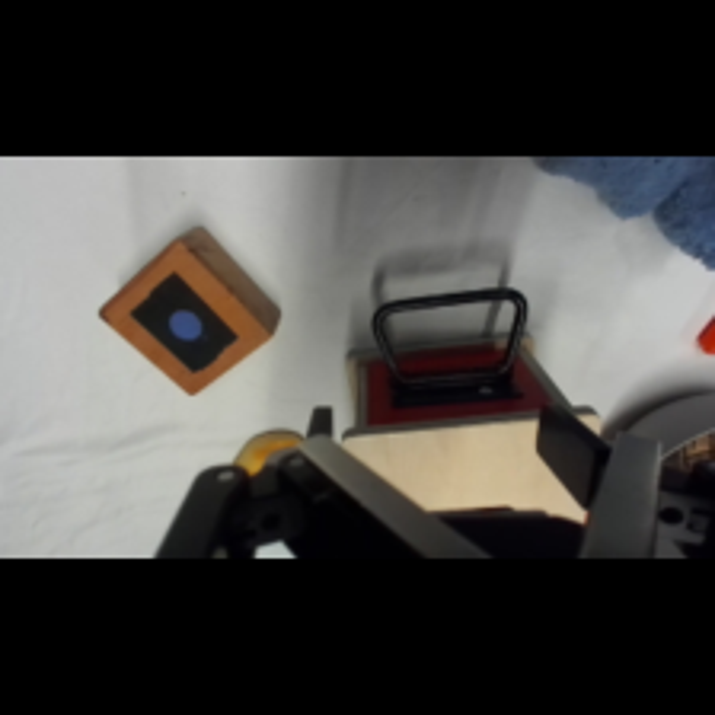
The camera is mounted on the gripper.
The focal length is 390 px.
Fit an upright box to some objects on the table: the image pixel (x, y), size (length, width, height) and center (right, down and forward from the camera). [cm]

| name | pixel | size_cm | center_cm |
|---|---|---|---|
| orange wooden block | [193, 311] | [9.4, 8.9, 3.8] | [-12.0, -3.4, 29.4] |

